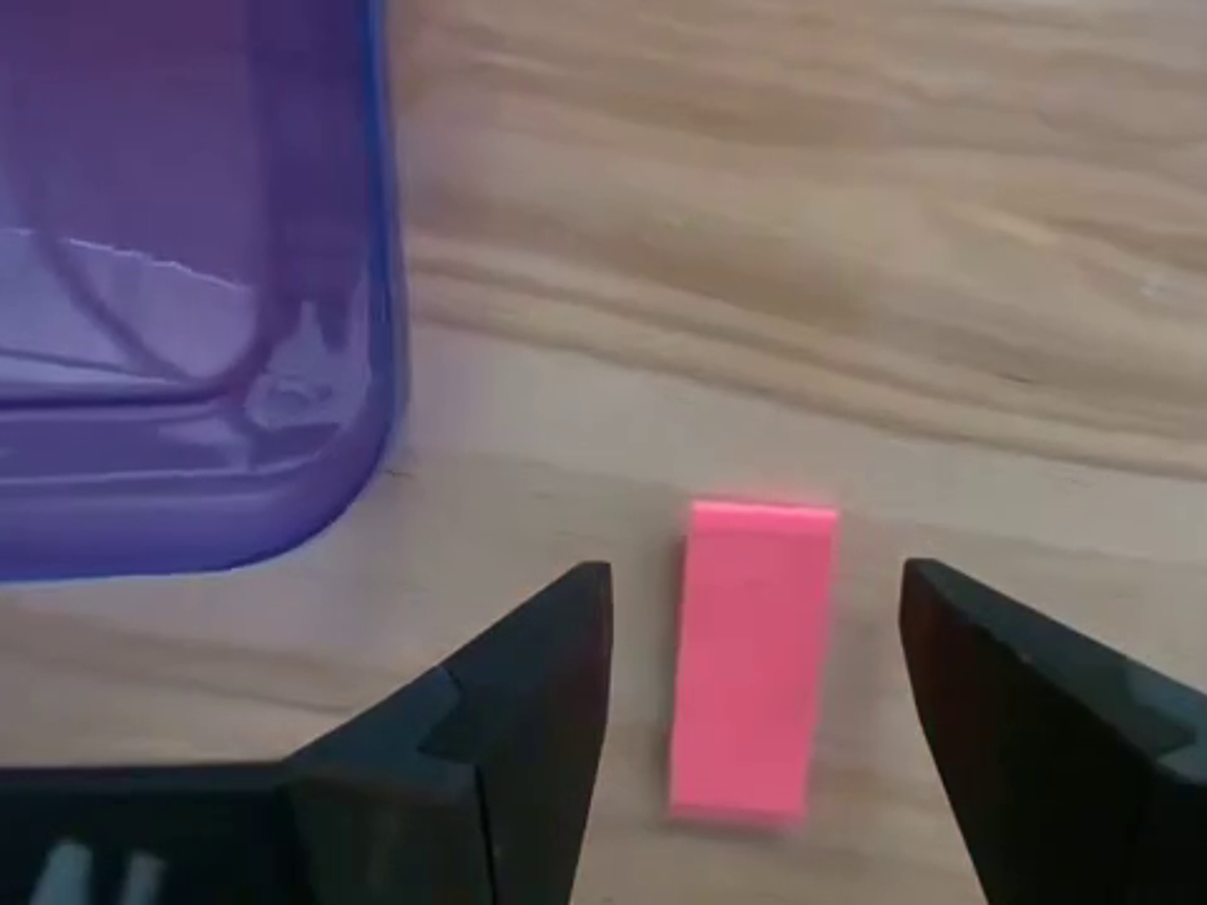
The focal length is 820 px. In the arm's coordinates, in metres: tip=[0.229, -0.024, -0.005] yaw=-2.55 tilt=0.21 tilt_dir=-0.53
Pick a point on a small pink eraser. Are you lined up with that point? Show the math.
Small pink eraser: at (755, 662)
Where the gripper would land: (768, 580)
Offset right in the image ≈ -0.001 m
Offset up in the image ≈ -0.012 m
Image right, in the arm's axes = (cos(yaw), sin(yaw)) = (cos(-2.55), sin(-2.55)) = (-0.830, -0.558)
Image up, in the arm's axes = (-sin(yaw), cos(yaw)) = (0.558, -0.830)
Move = offset right × image right + offset up × image up = -0.001 × (-0.830, -0.558) + (-0.012) × (0.558, -0.830) = (-0.006, 0.011) m
New position = tip + move = (0.229, -0.024) + (-0.006, 0.011) = (0.223, -0.013) m
Distance to move = √((-0.006)² + 0.011²) = 0.013 m
Lined up (within 0.02 m)? 0.013 < 0.02, so yes
